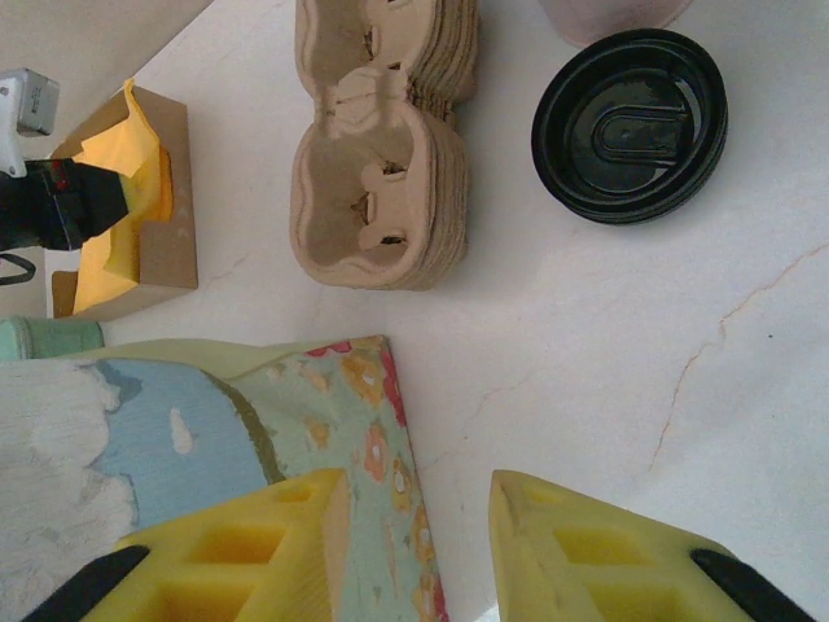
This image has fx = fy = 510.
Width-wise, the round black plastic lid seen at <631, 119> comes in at 0.09 metres.
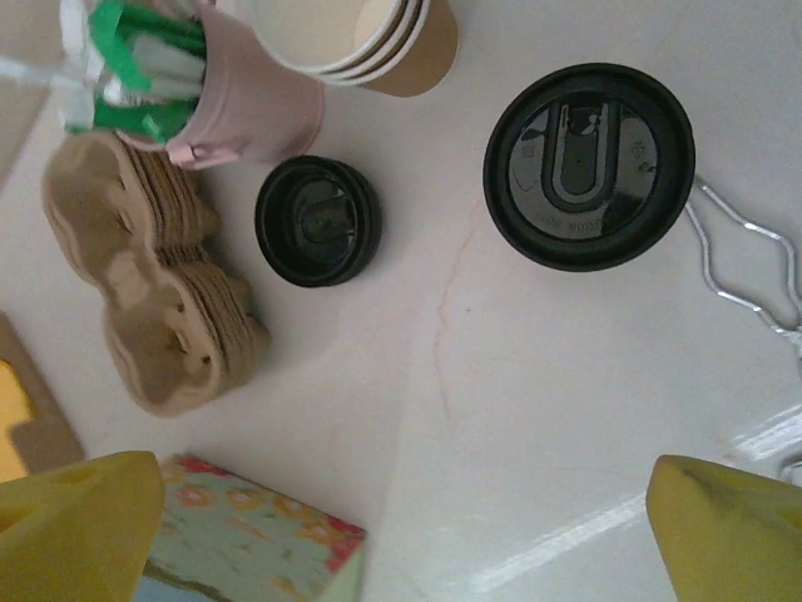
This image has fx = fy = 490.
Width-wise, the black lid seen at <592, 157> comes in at 0.09 metres.
